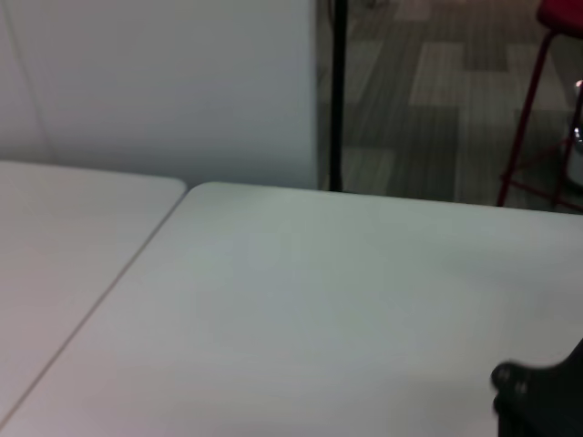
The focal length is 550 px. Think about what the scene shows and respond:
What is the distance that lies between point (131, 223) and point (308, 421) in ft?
1.11

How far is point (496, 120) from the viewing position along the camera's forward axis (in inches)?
90.23

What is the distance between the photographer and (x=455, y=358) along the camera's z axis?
1.501ft

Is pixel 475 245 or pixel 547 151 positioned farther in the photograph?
pixel 547 151

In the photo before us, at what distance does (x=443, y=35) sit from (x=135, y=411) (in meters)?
3.18

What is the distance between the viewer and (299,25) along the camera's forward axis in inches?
25.46

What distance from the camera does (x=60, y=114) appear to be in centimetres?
77.0

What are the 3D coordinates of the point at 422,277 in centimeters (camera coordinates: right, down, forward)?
(13.3, 5.4, 54.0)

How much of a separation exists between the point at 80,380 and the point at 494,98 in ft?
7.80

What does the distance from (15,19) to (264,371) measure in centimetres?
55.3

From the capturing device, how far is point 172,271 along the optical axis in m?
0.57

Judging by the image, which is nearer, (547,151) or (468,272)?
(468,272)

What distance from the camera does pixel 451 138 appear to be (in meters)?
2.19

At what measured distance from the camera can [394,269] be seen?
551 millimetres

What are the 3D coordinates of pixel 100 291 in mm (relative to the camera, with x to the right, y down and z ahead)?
(-184, 70, 556)

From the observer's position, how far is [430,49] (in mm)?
3026

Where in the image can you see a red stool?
(567, 16)

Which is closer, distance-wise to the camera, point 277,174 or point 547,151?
point 277,174
